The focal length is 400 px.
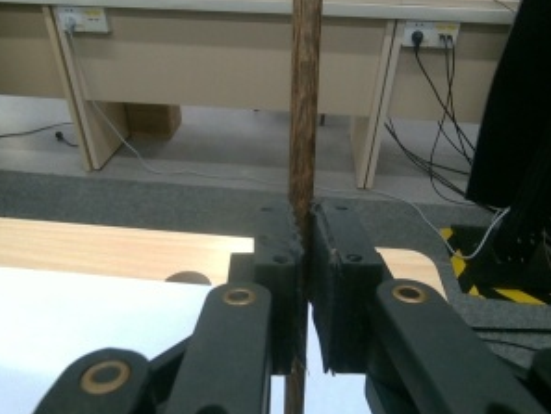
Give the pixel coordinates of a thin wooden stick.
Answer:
(303,101)

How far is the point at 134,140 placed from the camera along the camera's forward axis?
2.04 m

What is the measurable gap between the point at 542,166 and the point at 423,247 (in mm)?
446

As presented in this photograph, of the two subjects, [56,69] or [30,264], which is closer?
[30,264]

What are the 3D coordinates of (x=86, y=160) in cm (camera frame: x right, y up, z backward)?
(-84.6, 20.7, -176.9)

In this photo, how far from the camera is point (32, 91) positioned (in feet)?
5.28

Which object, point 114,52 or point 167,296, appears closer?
point 167,296

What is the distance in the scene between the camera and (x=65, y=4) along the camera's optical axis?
1.37 metres

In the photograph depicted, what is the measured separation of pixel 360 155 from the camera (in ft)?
5.58

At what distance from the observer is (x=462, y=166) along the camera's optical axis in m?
1.92

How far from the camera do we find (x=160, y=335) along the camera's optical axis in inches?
12.56

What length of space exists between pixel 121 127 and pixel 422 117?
137.9 centimetres

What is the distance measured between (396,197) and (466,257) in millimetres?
406

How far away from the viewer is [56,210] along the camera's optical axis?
152.8 centimetres

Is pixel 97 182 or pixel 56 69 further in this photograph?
pixel 97 182

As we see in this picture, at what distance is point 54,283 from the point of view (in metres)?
0.36

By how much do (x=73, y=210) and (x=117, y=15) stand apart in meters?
0.74

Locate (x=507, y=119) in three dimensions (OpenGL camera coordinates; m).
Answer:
(0.695, 0.262, -1.222)
